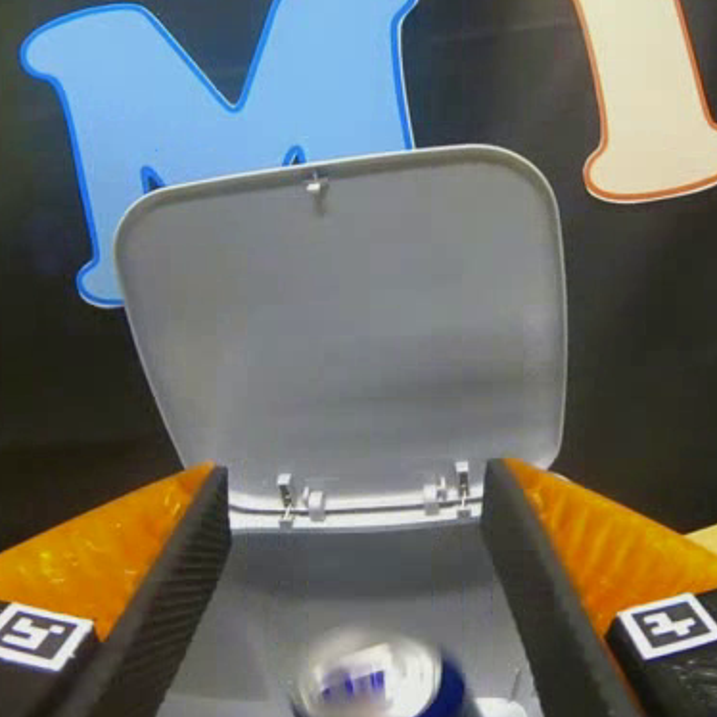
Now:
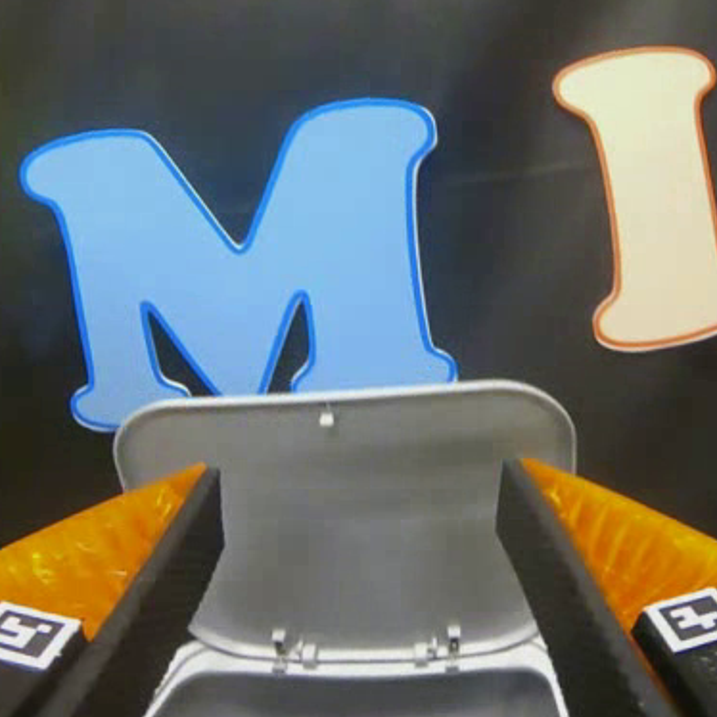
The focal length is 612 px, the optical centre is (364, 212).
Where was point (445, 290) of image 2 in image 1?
[434, 136]
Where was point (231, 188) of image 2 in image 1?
[223, 53]
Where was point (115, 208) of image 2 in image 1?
[113, 77]
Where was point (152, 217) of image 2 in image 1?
[149, 83]
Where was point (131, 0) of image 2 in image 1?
out of view
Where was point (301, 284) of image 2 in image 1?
[296, 139]
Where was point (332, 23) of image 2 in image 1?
out of view
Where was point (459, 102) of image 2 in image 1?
out of view
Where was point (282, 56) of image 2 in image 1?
out of view
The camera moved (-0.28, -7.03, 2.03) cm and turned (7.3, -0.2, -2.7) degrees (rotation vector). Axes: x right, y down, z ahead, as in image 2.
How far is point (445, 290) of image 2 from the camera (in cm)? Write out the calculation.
Match in image 1: (434, 136)
Lens distortion: too large to triangulate
Depth by eye ~ 48.4 cm
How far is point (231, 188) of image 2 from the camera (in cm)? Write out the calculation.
Match in image 1: (223, 53)
Lens distortion: too large to triangulate
Depth by eye ~ 48.1 cm
